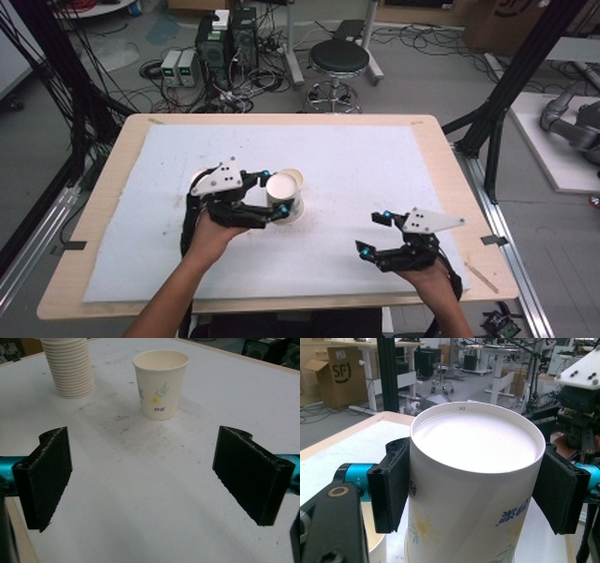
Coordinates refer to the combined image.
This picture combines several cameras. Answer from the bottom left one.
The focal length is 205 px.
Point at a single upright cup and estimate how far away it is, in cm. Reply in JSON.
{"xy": [161, 382], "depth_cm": 25.6}
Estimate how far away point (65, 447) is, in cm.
10.7
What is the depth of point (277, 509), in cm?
7.5
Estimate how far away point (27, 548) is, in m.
0.182
